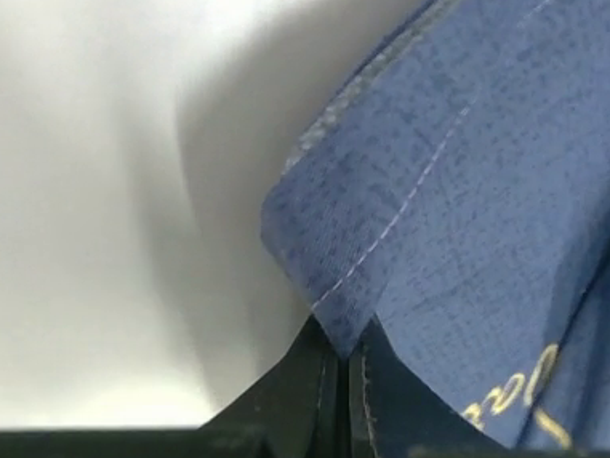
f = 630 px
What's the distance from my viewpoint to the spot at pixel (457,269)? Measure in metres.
It's 0.151 metres away.
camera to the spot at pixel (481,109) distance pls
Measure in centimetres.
Roughly 13.2 centimetres.
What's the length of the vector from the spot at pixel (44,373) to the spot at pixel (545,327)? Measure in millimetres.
I get 135 millimetres.
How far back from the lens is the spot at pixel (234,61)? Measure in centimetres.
Around 10.9 centimetres.
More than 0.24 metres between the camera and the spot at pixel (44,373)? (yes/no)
no
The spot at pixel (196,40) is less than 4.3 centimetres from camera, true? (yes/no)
no
